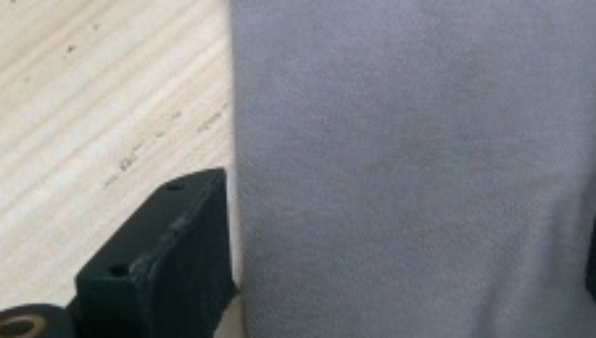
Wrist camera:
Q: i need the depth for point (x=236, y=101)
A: 123 mm
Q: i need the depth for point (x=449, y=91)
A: 101 mm
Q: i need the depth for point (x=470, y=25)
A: 108 mm
